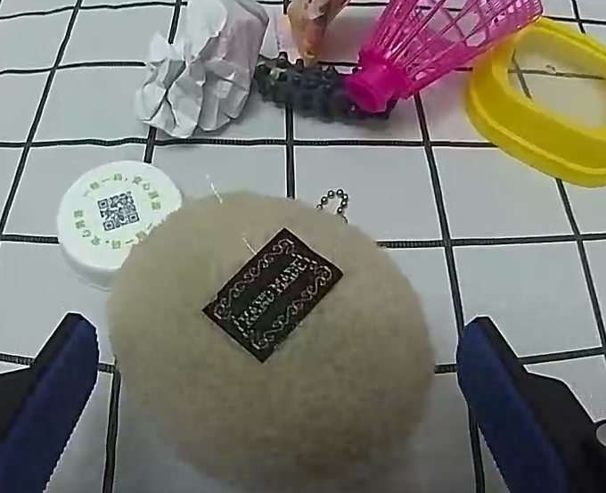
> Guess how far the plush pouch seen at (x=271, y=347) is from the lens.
Approx. 10.9 cm.
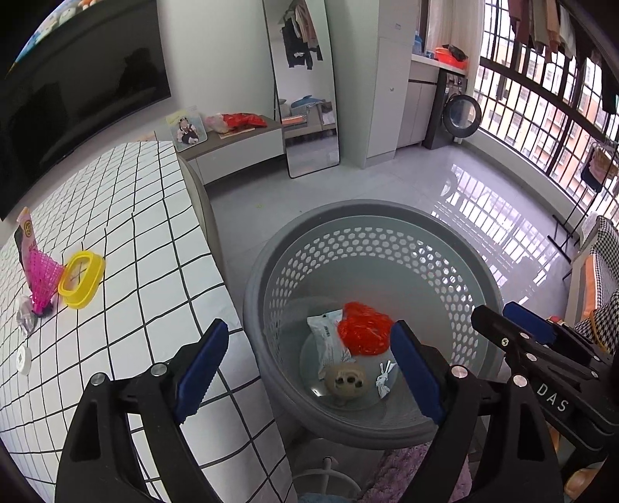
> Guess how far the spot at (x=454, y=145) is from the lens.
Approx. 206.5 cm.
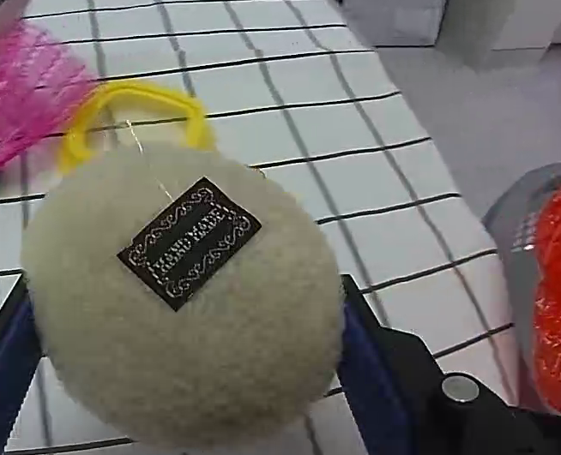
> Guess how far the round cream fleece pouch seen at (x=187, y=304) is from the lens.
Approx. 9.6 cm.
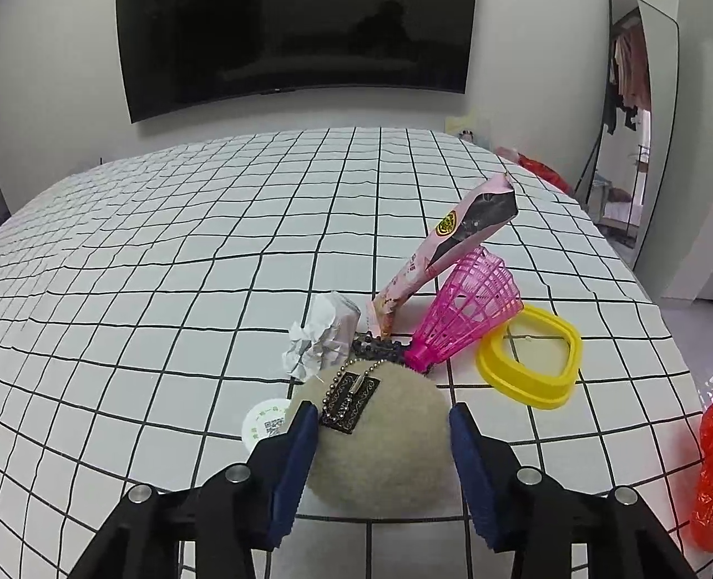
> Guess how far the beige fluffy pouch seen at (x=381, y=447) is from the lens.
Approx. 11.2 cm.
